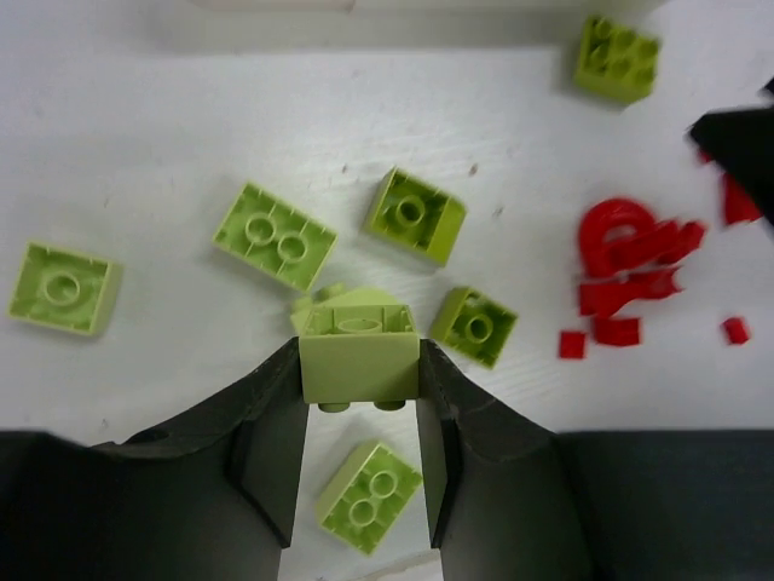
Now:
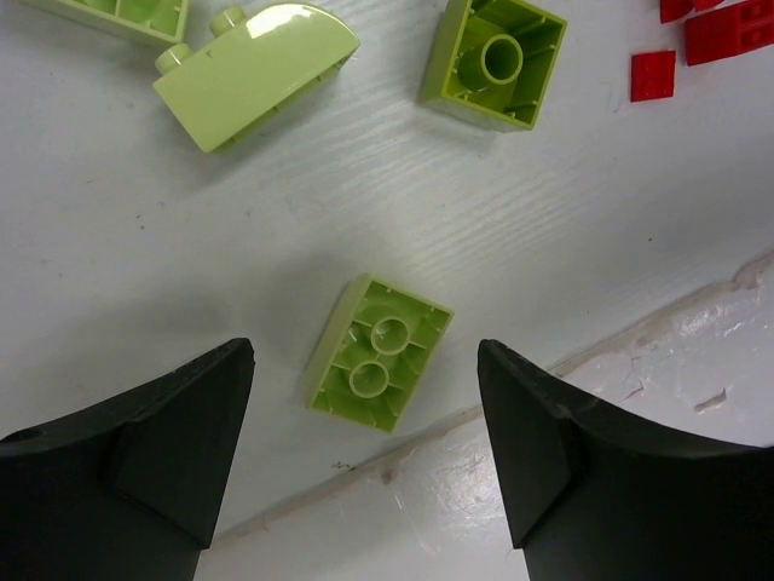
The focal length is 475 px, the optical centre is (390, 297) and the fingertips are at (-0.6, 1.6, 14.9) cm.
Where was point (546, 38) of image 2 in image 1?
[505, 322]
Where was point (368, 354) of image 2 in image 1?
[364, 494]
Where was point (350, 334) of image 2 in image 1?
[356, 478]
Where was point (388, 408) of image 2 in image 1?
[371, 538]
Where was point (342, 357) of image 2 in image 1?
[348, 493]
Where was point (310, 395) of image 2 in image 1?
[319, 517]
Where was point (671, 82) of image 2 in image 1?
[582, 351]
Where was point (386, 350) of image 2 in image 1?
[378, 494]
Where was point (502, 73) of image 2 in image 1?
[479, 336]
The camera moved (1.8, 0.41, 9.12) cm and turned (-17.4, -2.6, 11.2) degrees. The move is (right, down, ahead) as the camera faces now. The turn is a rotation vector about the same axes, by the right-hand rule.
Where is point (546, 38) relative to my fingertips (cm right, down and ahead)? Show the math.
Match in image 1: (505, 322)
Lens distortion: small
Corrected for the turn = (505, 322) rotated by (17.4, 2.6, -11.2) degrees = (521, 149)
Disparity in y = 149 - 38 = 111 px
Pixels from centre = 149 - 297 = -148 px
Depth = (focal length × move down - pixels from centre × move ahead) / disparity = (475 × 0.41 - (-148) × 9.12) / 111 = (194.75 - (-1349.76)) / 111 = 1544.51 / 111 = 13.9 cm
Right of the camera = (x - centre x) × depth / focal length = (546 - 390) × 13.9 / 475 = 4.6 cm
Down from the camera = (y - centre y) × depth / focal length = (38 - 297) × 13.9 / 475 = -7.6 cm
From the fingertips = (right, down, depth) - fingertips = (4.6, -7.6, 13.9) - (-0.6, 1.6, 14.9) = (5.2, -9.2, -1.0) cm
Would the fingertips close on that exact spot? no
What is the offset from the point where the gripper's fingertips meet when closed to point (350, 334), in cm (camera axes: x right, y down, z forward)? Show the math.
Match in image 1: (356, 478)
Lens distortion: small
Corrected for the turn = (356, 478) rotated by (17.4, 2.6, -11.2) degrees = (399, 327)
Disparity in x = 399 - 350 = 49 px
Pixels from centre = 399 - 390 = 9 px
Depth = (focal length × move right - pixels from centre × move ahead) / disparity = (475 × 1.8 - 9 × 9.12) / 49 = (855 - 82.08) / 49 = 772.92 / 49 = 15.8 cm
Right of the camera = (x - centre x) × depth / focal length = (350 - 390) × 15.8 / 475 = -1.3 cm
Down from the camera = (y - centre y) × depth / focal length = (334 - 297) × 15.8 / 475 = 1.2 cm
From the fingertips = (right, down, depth) - fingertips = (-1.3, 1.2, 15.8) - (-0.6, 1.6, 14.9) = (-0.7, -0.4, 0.9) cm
Would the fingertips close on that exact spot? maybe
